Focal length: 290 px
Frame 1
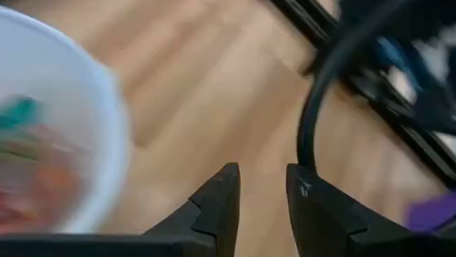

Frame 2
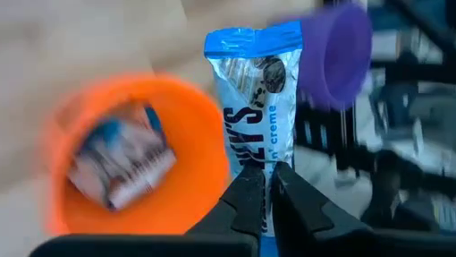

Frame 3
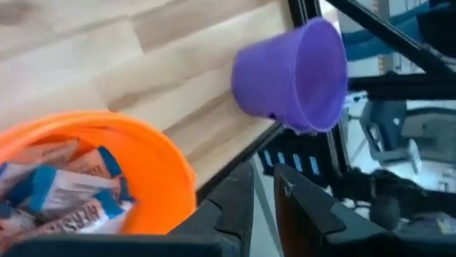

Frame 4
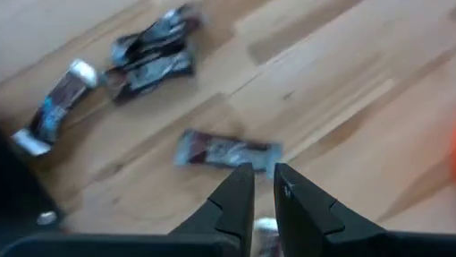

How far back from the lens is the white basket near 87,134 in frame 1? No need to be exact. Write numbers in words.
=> Eight inches
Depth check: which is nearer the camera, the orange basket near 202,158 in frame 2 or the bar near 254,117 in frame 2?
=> The bar
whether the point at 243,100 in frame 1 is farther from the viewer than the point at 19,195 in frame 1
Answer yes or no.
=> Yes
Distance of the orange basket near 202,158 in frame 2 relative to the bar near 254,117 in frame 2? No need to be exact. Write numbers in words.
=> Eight inches
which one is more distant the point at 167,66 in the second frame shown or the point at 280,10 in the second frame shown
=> The point at 280,10 in the second frame shown
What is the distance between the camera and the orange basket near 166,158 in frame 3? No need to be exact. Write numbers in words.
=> Nine inches
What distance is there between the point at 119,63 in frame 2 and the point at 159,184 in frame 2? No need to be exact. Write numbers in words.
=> Five inches
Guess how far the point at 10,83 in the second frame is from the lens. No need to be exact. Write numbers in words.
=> Ten inches
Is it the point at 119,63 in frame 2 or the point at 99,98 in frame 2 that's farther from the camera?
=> The point at 119,63 in frame 2
